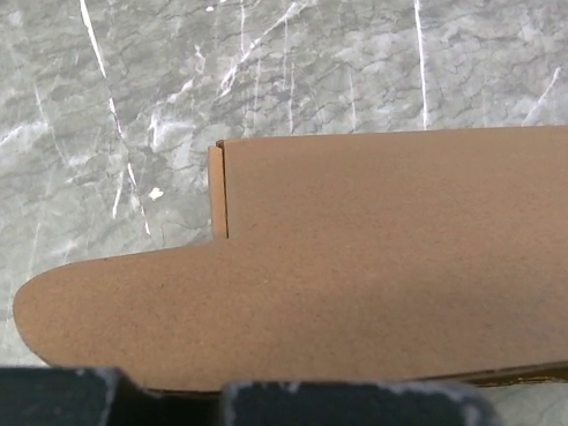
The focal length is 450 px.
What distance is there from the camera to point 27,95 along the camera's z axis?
230 mm

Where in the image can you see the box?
[381,261]

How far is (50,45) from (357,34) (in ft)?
0.571

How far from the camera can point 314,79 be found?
0.257 metres

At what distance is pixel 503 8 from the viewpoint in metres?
0.296

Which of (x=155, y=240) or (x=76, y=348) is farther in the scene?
(x=155, y=240)

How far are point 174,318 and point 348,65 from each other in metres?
0.214

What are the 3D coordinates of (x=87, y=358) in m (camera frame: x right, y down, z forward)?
(-0.035, 0.026, 0.076)

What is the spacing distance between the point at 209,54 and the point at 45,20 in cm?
9.5

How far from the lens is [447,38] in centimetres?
28.1

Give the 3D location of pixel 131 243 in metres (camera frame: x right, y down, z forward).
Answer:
(-0.072, 0.014, 0.207)

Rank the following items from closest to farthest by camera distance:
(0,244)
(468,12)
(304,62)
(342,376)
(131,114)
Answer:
(342,376), (0,244), (131,114), (304,62), (468,12)

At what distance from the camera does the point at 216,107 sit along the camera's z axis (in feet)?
0.794

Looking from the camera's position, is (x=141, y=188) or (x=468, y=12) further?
(x=468, y=12)

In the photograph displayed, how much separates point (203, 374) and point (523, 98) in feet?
0.866

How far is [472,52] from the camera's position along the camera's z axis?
279 millimetres

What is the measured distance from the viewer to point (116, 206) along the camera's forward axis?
213 mm

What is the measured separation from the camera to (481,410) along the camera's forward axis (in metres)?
0.033
